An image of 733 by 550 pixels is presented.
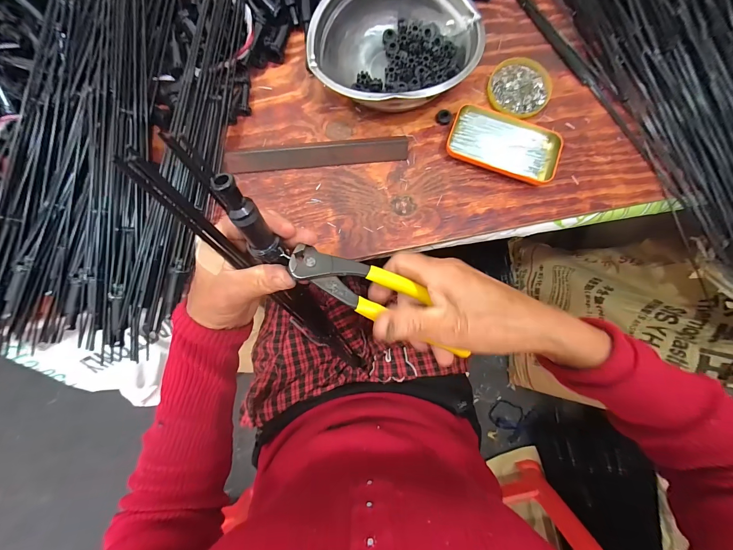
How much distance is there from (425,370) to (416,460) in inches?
9.45

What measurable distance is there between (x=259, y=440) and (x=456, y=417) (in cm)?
32.1

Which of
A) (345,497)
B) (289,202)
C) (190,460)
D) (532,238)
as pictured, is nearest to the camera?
(345,497)

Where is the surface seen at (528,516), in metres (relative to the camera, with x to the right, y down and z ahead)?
(0.577, 0.862, 1.104)

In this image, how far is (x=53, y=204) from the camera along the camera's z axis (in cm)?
37.8

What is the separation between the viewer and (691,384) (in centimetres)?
21.2

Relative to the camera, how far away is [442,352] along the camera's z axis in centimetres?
25.5

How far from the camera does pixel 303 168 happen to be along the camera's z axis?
42.3cm

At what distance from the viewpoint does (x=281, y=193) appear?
0.42m

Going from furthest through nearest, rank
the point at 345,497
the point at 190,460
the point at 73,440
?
1. the point at 73,440
2. the point at 190,460
3. the point at 345,497

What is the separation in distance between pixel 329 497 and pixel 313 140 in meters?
0.41

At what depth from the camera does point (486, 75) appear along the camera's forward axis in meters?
0.44

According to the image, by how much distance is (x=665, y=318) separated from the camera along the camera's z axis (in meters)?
0.69

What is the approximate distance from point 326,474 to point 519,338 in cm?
21.0

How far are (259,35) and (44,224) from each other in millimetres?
365

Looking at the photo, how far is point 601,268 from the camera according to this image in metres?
0.95

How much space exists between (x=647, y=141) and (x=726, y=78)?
11.2cm

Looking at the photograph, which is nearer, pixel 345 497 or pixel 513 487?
pixel 345 497

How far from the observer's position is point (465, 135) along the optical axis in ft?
1.40

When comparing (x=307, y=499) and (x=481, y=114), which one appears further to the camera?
(x=481, y=114)

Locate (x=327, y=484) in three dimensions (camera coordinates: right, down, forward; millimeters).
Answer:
(-34, 180, 267)

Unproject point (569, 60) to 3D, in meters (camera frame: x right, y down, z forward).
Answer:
(0.297, -0.314, 0.452)

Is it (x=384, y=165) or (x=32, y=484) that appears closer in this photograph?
(x=384, y=165)
